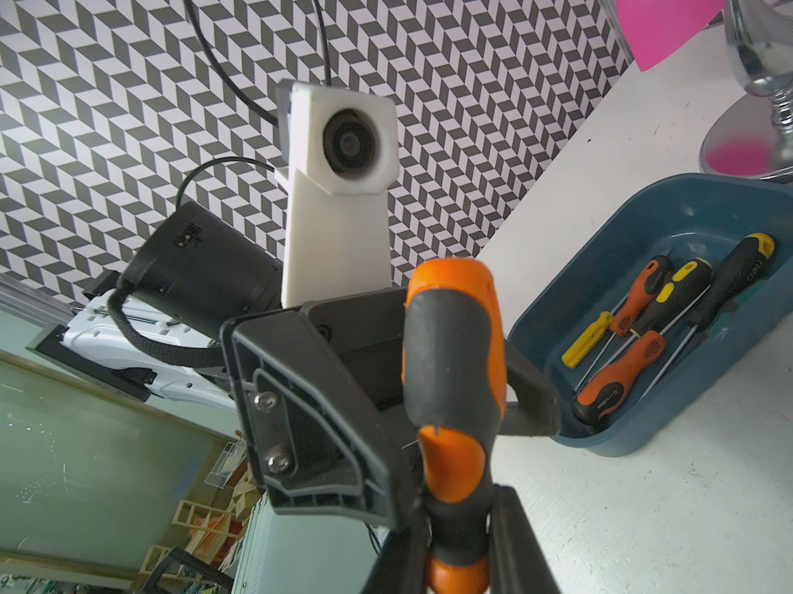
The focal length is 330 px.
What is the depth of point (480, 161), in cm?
60.7
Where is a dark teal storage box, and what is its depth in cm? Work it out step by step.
Position in the image: (697, 213)
Edge pixels: (600, 229), (728, 368)
Size in pixels = √((728 - 600)² + (368 - 229)²) = 189 px
Actual size ≈ 16.8 cm
Depth = focal length × actual size / size in pixels = 330 × 16.8 / 189 = 29.3 cm
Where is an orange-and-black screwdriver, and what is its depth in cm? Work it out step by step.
Position in the image: (459, 560)
Edge pixels: (415, 426), (499, 426)
Size in pixels = 499 - 415 = 84 px
Actual size ≈ 1.7 cm
Depth = focal length × actual size / size in pixels = 330 × 1.7 / 84 = 6.7 cm
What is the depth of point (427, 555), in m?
0.074
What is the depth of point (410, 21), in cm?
49.5
